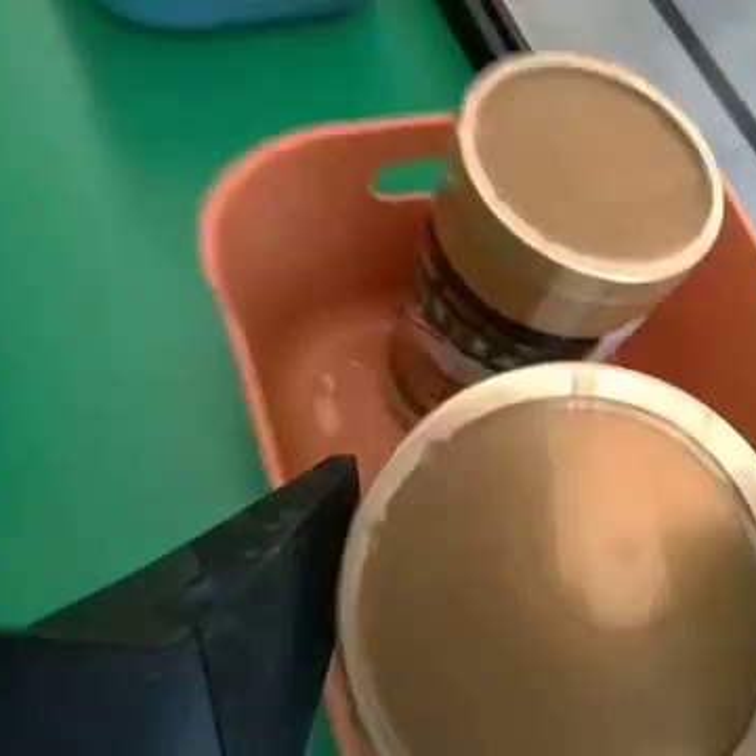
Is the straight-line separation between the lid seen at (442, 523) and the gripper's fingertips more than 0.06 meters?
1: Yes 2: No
2
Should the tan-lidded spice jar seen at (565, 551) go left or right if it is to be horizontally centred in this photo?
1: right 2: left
2
